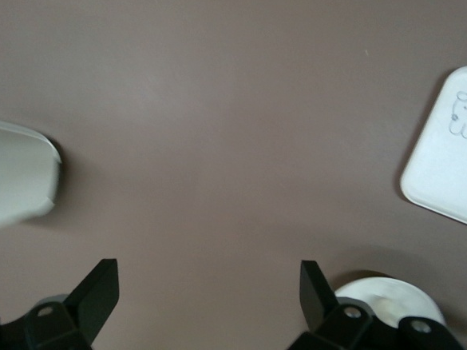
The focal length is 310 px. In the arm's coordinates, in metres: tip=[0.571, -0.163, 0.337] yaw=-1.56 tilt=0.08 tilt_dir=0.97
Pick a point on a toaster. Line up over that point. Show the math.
Toaster: at (10, 174)
Where the gripper would land: (237, 191)
Offset right in the image ≈ -0.307 m
Offset up in the image ≈ 0.040 m
Image right, in the arm's axes = (cos(yaw), sin(yaw)) = (cos(-1.56), sin(-1.56)) = (0.011, -1.000)
Image up, in the arm's axes = (-sin(yaw), cos(yaw)) = (1.000, 0.011)
Move = offset right * image right + offset up * image up = -0.307 * (0.011, -1.000) + 0.040 * (1.000, 0.011) = (0.037, 0.307) m
Goal = tip + move = (0.571, -0.163) + (0.037, 0.307) = (0.608, 0.144) m
Length of the move = sqrt(0.037^2 + 0.307^2) = 0.309 m
Lined up to begin with (within 0.02 m)? 0.309 >= 0.02, so no
